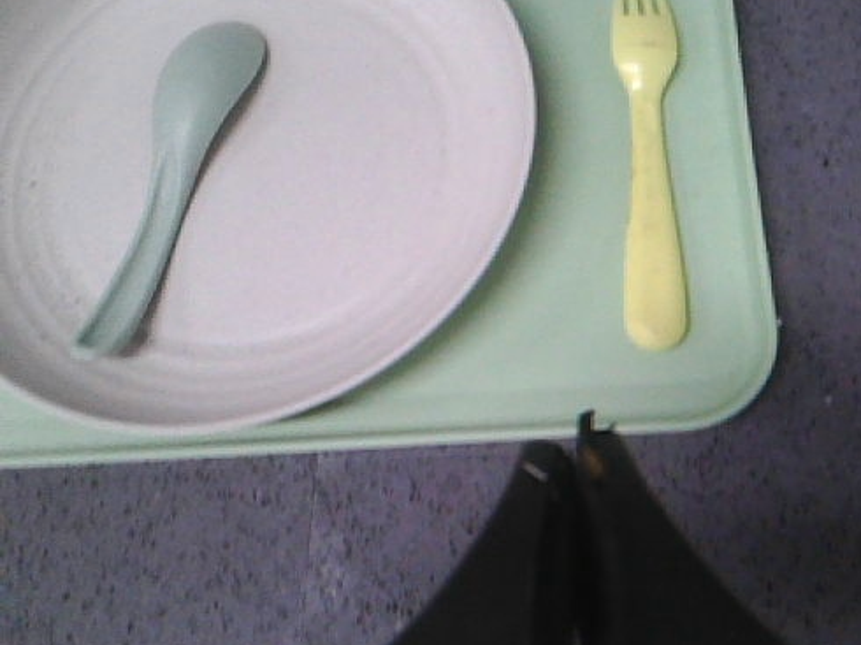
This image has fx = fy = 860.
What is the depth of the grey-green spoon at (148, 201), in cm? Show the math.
True span ≈ 14.1 cm
Edges: (76, 354), (235, 22)
Span in the image = √((235 - 76)² + (354 - 22)²) = 368 px
Depth = focal length · true span / span in the image = 860 · 14.1 / 368 = 33.0 cm
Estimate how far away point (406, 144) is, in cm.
33.6
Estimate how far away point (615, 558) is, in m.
0.083
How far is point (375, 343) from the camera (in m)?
0.301
